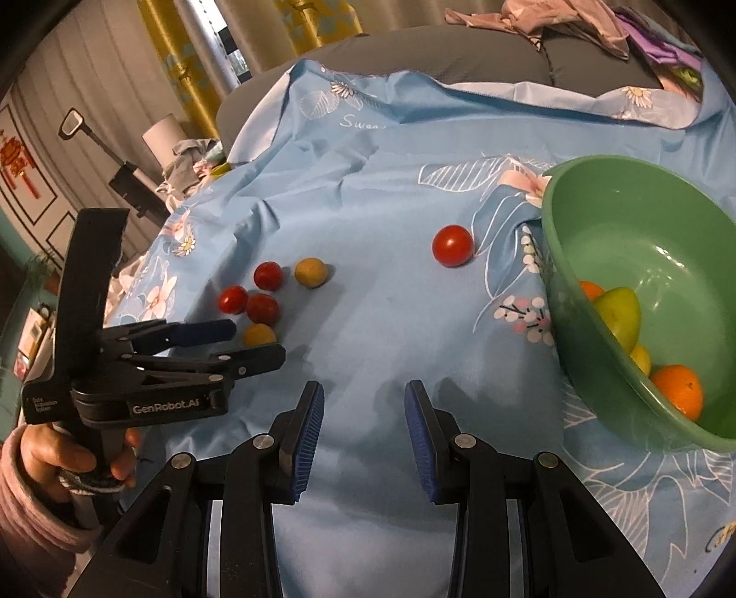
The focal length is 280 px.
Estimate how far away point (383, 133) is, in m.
0.41
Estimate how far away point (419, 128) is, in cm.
38.8
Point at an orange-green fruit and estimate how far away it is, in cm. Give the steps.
Position in the image: (310, 273)
Opposite edges: (294, 273), (327, 273)
Span in pixels = 327 - 294 = 33 px
Actual span ≈ 2.8 cm
Distance = focal length × actual span / span in pixels = 280 × 2.8 / 33 = 23.8 cm
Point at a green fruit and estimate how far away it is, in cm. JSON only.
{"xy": [609, 306], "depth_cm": 9.5}
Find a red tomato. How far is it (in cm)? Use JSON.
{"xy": [453, 248], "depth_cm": 19.1}
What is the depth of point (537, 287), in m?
0.14
